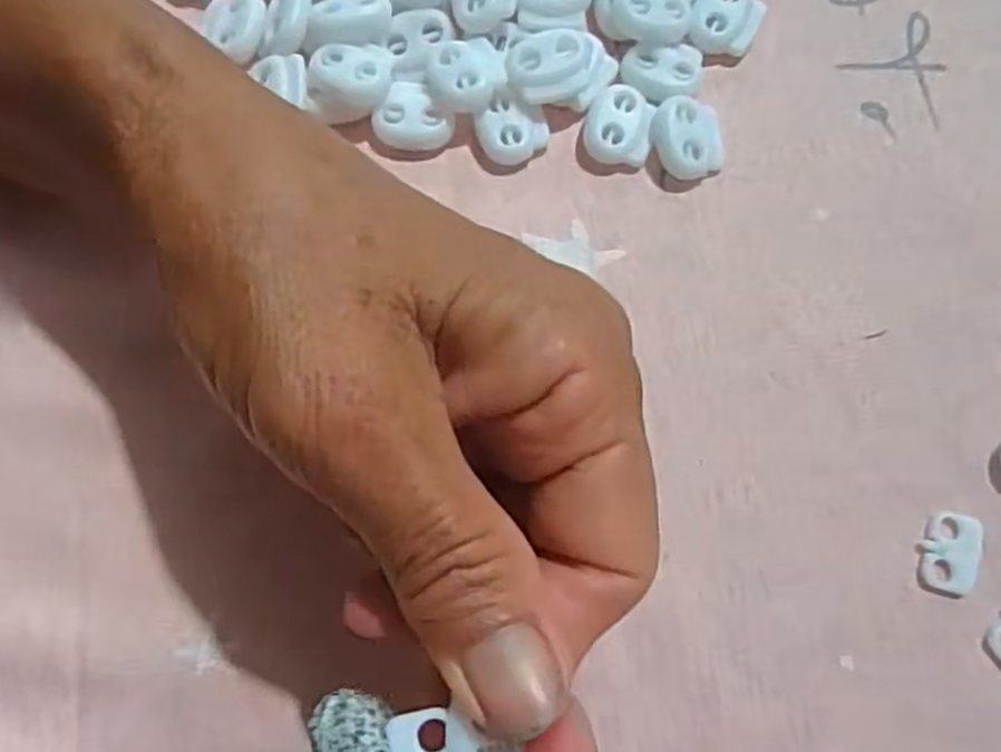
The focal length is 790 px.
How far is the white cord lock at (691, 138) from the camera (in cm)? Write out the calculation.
Edge pixels: (685, 95), (685, 181)
Physical span ≈ 2.3 cm
Span in pixels = 181 - 95 = 86 px
Depth = focal length * physical span / span in pixels = 790 * 2.3 / 86 = 21.1 cm
